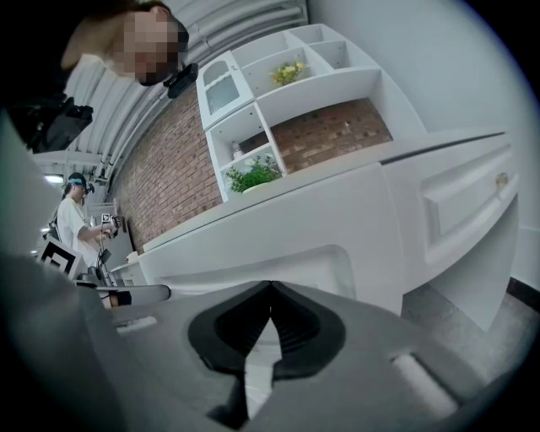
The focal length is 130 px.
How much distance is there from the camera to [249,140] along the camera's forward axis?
31.35 inches

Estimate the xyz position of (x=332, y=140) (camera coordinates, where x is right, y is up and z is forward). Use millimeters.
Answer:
(388, 468, 678)

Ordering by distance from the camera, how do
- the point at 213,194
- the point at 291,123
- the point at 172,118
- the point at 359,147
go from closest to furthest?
the point at 359,147 → the point at 291,123 → the point at 213,194 → the point at 172,118

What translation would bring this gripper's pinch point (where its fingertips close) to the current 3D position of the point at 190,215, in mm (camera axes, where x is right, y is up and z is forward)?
(-684, 54, 886)

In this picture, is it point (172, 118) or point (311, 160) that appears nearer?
point (311, 160)

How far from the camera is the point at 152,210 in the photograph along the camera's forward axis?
45.48 inches

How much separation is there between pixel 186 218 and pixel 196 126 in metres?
0.86

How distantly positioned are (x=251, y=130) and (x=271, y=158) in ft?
1.38

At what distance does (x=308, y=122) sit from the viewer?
0.70 m

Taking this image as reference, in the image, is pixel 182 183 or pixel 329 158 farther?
pixel 182 183

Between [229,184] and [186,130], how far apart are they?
1172 millimetres

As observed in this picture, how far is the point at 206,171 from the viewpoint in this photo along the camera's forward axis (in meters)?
0.92

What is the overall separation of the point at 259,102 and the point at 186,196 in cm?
93.1

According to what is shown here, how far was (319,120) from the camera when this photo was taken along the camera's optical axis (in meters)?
0.68

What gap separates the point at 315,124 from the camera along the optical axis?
0.69 meters

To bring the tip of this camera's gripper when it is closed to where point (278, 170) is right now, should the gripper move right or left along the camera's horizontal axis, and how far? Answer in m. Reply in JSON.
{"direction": "right", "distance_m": 0.037}

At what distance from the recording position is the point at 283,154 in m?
0.76

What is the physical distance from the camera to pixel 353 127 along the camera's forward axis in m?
0.63

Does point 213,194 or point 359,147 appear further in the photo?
point 213,194

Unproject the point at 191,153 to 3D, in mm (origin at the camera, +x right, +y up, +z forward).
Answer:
(-700, 545, 953)

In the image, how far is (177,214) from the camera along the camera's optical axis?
103.6 centimetres

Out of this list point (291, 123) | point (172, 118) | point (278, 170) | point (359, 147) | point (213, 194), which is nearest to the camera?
point (278, 170)

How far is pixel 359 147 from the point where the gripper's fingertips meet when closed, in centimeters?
91.1

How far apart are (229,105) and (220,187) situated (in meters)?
0.41

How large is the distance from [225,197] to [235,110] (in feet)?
1.39

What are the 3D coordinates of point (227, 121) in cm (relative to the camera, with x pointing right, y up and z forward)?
(-21.0, 46.3, 52.1)
